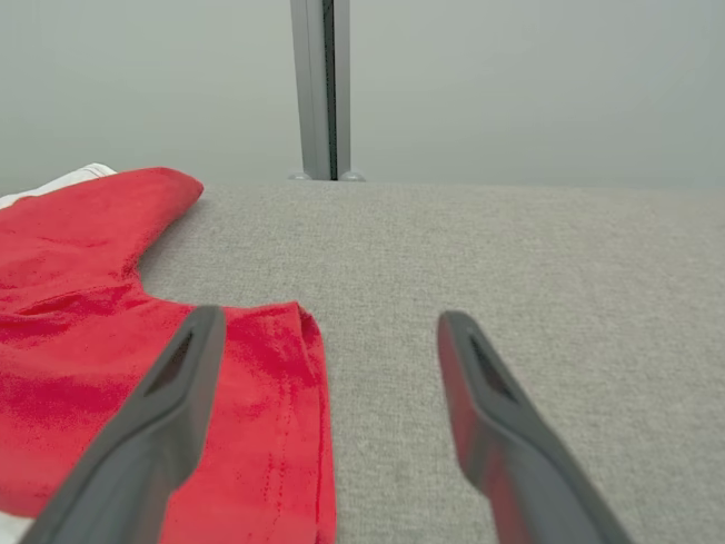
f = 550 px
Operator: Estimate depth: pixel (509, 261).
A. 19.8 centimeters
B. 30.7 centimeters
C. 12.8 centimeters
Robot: B.
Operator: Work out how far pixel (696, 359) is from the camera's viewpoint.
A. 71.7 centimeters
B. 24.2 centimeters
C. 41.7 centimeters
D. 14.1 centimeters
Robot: B.
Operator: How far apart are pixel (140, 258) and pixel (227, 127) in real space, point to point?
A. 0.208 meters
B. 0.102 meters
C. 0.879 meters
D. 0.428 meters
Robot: D.
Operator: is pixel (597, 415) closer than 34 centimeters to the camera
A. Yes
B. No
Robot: A.
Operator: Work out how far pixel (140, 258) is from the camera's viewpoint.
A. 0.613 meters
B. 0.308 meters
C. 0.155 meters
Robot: B.
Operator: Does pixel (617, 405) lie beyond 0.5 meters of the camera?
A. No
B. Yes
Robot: A.
